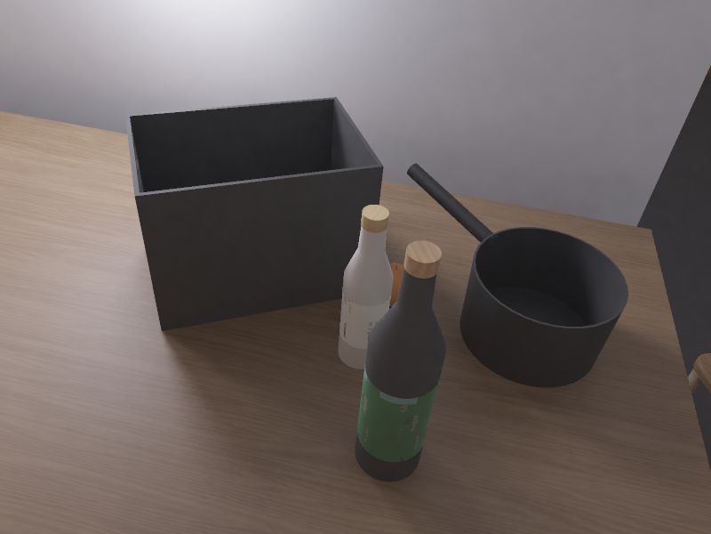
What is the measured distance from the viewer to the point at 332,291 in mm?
887

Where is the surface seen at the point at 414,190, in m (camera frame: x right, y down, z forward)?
(0.110, -0.143, 1.137)

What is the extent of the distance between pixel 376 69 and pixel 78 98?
665 mm

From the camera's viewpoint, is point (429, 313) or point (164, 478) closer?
point (429, 313)

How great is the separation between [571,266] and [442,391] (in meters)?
0.277

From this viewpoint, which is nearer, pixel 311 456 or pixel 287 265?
pixel 311 456

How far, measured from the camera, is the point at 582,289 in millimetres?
887

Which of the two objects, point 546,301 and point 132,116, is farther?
point 546,301

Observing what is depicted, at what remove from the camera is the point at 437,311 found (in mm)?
896

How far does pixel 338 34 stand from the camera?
110.7 centimetres

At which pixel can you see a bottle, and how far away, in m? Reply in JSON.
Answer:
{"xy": [365, 287], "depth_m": 0.712}

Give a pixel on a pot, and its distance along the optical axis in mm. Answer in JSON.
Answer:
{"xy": [536, 291], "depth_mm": 938}

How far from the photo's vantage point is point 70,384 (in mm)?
752

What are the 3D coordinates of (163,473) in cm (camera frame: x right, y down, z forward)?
(-21.1, 22.6, 67.2)

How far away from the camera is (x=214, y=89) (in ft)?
4.049

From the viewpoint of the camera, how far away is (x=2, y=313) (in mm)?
833

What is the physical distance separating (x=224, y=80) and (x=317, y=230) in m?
0.565

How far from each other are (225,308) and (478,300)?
0.342 meters

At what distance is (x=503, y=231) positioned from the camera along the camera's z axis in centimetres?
86.3
